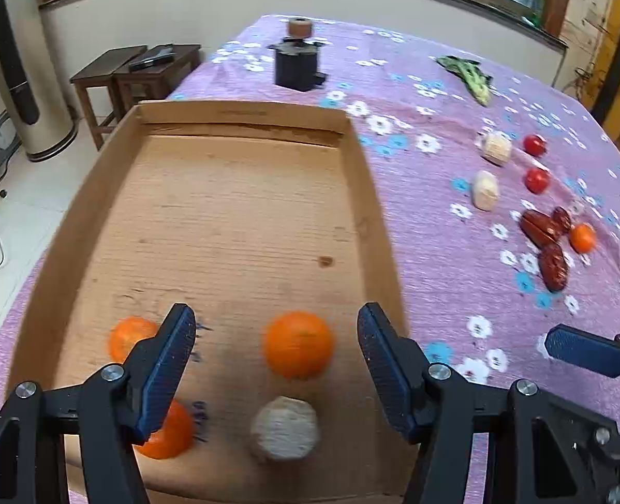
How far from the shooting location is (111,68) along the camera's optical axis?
1017 millimetres

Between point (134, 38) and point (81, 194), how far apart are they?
1578 millimetres

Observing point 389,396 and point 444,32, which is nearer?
point 389,396

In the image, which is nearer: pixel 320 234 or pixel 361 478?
pixel 361 478

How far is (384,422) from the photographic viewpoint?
0.161 meters

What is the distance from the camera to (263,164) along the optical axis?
0.875 ft

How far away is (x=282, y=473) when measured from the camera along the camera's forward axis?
137mm

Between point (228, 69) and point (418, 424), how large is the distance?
0.429 m

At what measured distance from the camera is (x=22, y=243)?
0.992m

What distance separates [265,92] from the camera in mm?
345

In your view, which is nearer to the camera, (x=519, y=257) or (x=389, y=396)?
(x=389, y=396)

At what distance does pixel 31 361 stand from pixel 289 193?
21.9cm

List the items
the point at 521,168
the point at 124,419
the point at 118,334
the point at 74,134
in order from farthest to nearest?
the point at 74,134 → the point at 521,168 → the point at 118,334 → the point at 124,419

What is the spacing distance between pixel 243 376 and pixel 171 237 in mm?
108

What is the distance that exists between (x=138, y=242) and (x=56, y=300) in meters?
0.073

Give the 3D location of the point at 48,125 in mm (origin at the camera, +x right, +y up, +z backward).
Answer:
(-1435, 680, -1219)

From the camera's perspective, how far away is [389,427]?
15.8 cm

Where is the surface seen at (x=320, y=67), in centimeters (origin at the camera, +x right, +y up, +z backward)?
(2.2, 27.4, -42.2)

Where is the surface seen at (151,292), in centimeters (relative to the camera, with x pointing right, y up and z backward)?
(-9.8, -2.7, -18.1)

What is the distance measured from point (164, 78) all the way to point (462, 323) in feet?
4.247

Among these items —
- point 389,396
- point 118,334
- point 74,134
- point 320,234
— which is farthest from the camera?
point 74,134

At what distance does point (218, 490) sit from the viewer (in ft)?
0.411

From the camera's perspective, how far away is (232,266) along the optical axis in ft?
0.665
